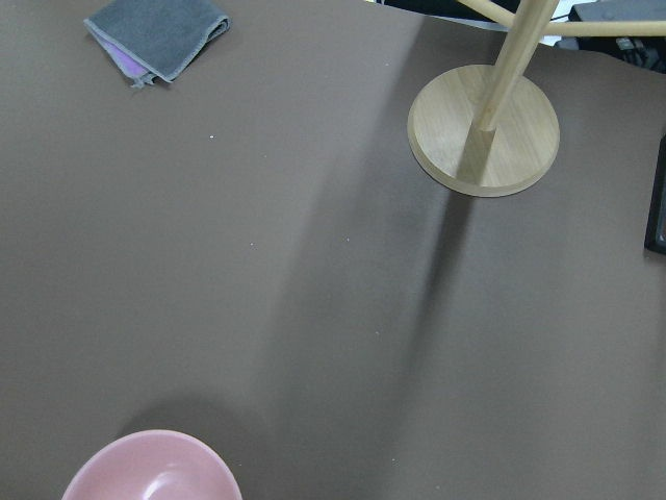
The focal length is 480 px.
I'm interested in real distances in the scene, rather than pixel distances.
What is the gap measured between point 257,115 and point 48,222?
9.22 inches

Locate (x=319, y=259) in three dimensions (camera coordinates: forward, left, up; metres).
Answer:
(0.452, 0.013, -0.011)

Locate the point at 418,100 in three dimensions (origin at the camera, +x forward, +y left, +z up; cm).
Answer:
(49.6, -8.7, 15.2)

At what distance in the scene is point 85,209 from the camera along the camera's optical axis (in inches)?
18.79

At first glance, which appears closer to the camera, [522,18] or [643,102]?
[522,18]

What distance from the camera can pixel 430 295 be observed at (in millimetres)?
436

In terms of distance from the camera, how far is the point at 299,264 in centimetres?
45.1

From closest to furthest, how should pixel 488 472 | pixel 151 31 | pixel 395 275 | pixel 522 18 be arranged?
pixel 522 18
pixel 488 472
pixel 395 275
pixel 151 31

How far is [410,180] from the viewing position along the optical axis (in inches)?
18.80

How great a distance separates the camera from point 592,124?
49.2 centimetres

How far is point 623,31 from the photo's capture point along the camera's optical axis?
35.5cm

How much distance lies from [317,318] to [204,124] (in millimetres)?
241

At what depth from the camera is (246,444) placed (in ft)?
1.31

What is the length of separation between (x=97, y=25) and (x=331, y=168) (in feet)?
1.05

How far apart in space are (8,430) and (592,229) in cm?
54.9

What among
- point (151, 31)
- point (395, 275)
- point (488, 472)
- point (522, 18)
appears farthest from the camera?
point (151, 31)

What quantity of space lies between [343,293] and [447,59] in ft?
0.94

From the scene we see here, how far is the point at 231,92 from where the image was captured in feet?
1.71

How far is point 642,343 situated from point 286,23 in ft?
1.60

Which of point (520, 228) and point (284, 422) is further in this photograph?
point (520, 228)

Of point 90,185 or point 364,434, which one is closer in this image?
point 364,434

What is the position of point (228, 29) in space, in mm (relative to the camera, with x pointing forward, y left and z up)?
(551, 121, 250)

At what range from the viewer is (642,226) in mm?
452
